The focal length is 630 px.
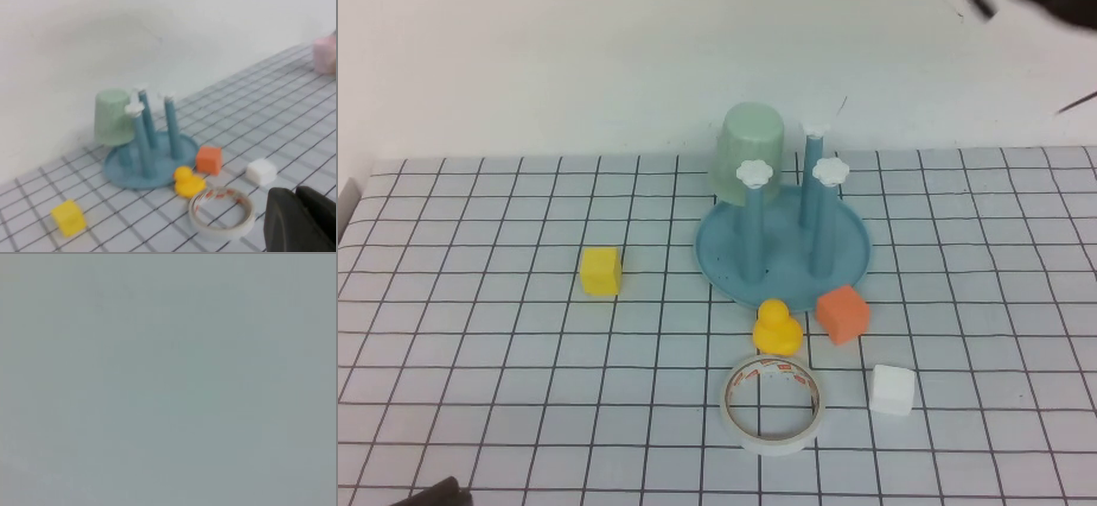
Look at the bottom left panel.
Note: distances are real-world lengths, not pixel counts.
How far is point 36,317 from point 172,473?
7.02 inches

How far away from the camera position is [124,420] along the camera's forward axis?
0.485m

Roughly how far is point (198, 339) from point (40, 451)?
0.973ft

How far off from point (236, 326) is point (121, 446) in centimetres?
19.2

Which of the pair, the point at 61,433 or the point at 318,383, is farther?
the point at 61,433

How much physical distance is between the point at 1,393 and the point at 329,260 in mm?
419

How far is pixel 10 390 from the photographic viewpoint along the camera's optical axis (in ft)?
2.020

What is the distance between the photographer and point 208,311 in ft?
1.187

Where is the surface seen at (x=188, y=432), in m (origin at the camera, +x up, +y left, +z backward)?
(-0.036, -0.014, -0.428)

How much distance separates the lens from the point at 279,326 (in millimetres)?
331

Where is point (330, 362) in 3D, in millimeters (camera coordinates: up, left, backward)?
(9, -81, -320)

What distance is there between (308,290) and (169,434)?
174 mm

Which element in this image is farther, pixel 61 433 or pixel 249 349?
pixel 61 433

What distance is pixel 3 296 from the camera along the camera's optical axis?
1.808 feet

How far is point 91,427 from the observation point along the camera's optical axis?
532mm

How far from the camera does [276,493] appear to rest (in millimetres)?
392

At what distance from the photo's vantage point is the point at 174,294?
0.381 m

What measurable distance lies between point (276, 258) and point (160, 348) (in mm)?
119

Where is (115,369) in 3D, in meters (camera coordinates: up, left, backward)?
(0.008, 0.039, -0.464)

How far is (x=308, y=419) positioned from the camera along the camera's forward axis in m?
0.348

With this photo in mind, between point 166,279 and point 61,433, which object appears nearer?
point 166,279
